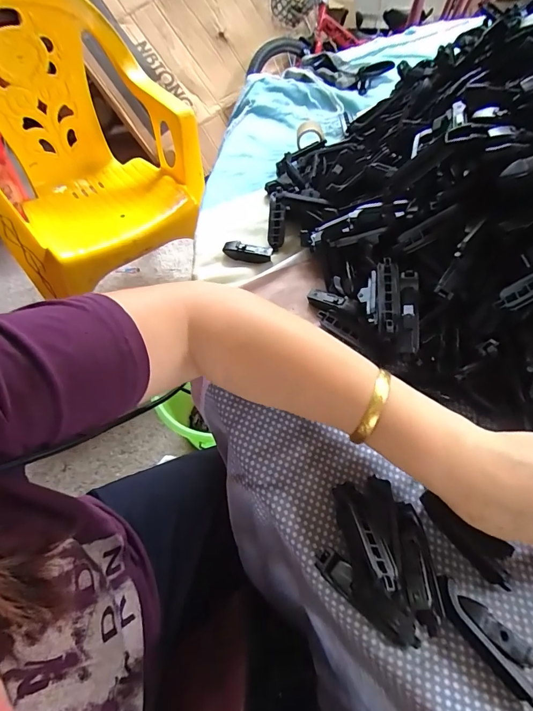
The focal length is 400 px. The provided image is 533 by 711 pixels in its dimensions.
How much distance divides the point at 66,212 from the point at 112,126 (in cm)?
122.4

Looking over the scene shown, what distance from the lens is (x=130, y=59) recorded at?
1222mm

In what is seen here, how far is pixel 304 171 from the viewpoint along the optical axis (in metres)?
0.47

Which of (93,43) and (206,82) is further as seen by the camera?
(206,82)

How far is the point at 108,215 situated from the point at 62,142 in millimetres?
308

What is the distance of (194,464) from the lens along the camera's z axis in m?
0.58

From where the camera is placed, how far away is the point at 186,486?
55.2 centimetres

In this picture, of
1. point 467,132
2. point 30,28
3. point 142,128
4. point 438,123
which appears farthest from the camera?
point 142,128

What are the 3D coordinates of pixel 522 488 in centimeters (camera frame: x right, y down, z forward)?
(14.5, 7.6, 22.5)

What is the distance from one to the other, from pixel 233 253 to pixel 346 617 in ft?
1.10

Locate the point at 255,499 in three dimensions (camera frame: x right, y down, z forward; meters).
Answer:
(-0.008, 0.111, 0.306)

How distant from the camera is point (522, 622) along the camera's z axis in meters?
0.25

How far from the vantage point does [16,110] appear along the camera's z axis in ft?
3.79

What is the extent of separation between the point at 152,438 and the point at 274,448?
946 millimetres

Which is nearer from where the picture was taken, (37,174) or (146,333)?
(146,333)

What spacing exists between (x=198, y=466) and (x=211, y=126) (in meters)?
1.85

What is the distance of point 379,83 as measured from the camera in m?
0.62

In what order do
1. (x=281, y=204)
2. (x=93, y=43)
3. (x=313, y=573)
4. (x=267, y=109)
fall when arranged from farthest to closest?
1. (x=93, y=43)
2. (x=267, y=109)
3. (x=281, y=204)
4. (x=313, y=573)

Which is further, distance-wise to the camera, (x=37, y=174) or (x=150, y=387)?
(x=37, y=174)

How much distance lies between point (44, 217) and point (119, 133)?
1224 millimetres

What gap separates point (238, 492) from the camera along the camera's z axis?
33.2 cm

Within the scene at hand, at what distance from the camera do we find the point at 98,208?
122.5 cm

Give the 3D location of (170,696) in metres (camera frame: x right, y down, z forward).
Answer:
(-0.103, 0.365, 0.425)
